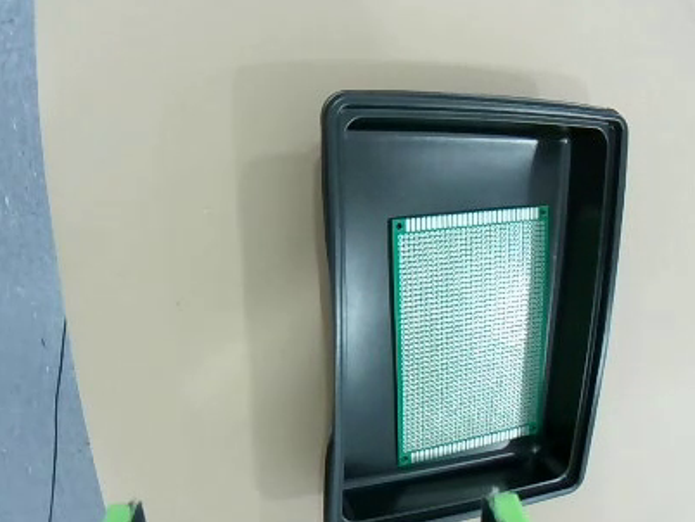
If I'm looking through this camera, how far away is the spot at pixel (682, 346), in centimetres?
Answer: Its depth is about 34.2 centimetres.
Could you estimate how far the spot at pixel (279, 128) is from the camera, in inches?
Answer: Roughly 9.5 inches from the viewpoint.
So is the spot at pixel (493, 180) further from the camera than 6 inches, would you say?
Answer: yep
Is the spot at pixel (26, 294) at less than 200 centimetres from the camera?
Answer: yep
